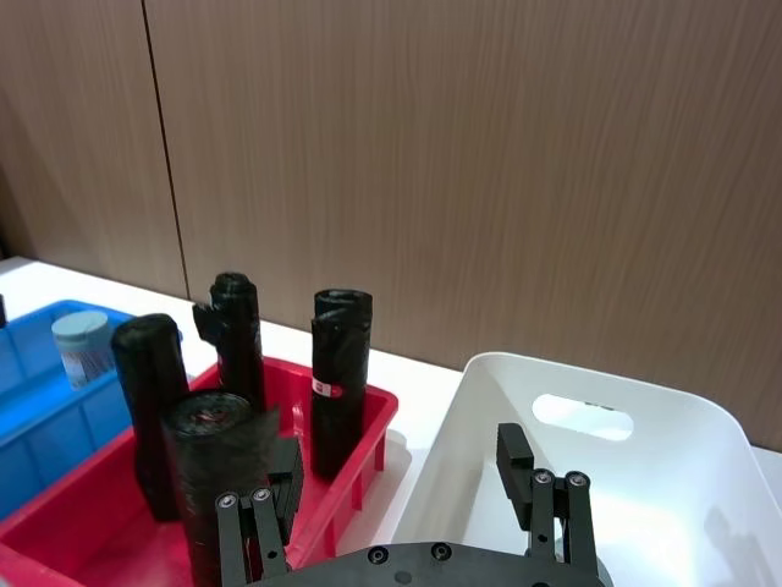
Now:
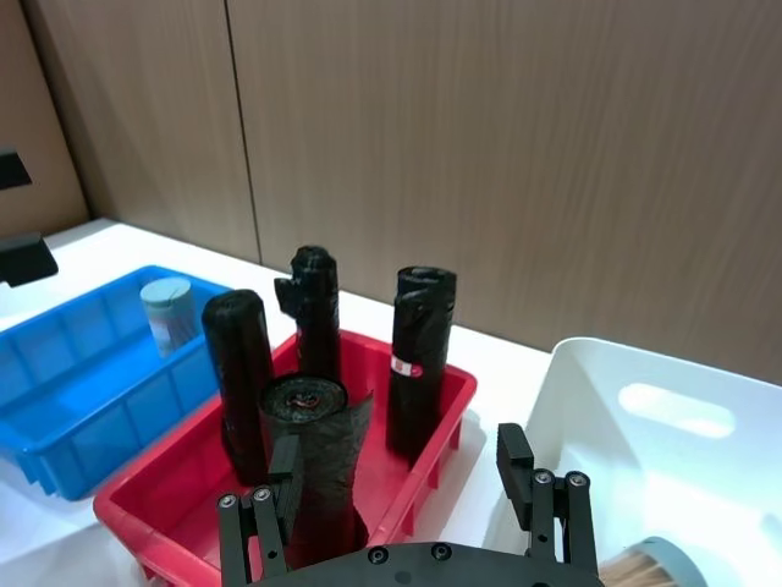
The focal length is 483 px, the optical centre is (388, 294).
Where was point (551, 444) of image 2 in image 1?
[468, 459]
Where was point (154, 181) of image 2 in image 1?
[75, 217]
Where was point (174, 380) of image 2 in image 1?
[85, 414]
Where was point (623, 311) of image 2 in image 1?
[537, 330]
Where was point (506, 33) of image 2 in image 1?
[415, 75]
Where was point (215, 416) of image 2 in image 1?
[128, 448]
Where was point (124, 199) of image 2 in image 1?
[41, 237]
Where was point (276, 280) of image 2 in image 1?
[195, 307]
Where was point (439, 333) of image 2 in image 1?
[356, 353]
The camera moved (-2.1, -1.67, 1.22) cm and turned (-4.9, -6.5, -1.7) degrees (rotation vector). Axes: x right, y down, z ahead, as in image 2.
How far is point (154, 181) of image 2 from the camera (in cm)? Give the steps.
Match in image 1: (75, 217)
Lens distortion: small
With the camera's turn undone = (75, 217) rotated by (4.9, 6.5, 1.7) degrees = (146, 172)
Disparity in y = 172 - 181 = -9 px, too small to triangulate
Depth: about 76.1 cm
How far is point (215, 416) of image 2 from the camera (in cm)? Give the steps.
Match in image 1: (128, 448)
Lens distortion: small
With the camera's turn undone = (128, 448) rotated by (4.9, 6.5, 1.7) degrees = (196, 391)
Disparity in y = 391 - 416 = -25 px
Pixels from centre = 391 - 294 = 97 px
Depth = (focal length * move down - pixels from centre * move ahead) / disparity = (483 * (-1.67) - 97 * 1.22) / (-25) = (-806.61 - 118.34) / (-25) = -924.95 / (-25) = 37.0 cm
